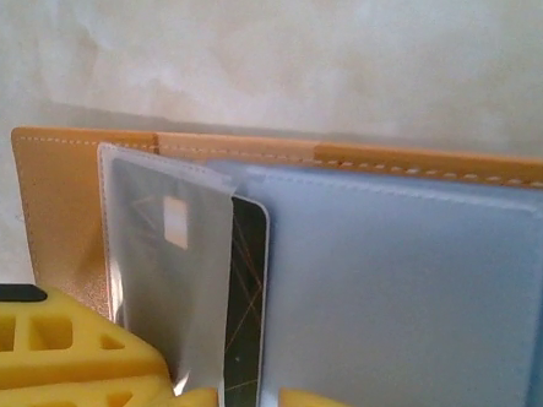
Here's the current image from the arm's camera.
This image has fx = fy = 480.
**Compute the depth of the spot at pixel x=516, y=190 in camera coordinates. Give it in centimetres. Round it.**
7

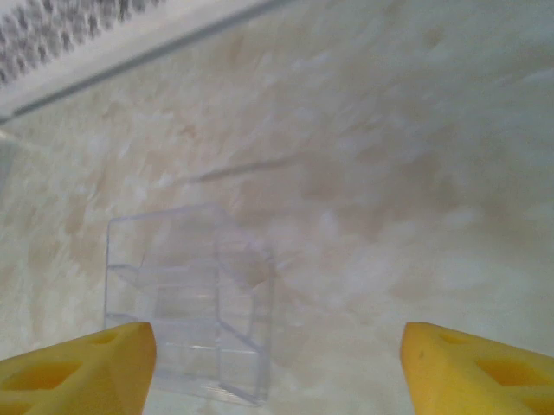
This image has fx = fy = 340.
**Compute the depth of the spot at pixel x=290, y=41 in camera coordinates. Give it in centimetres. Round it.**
30

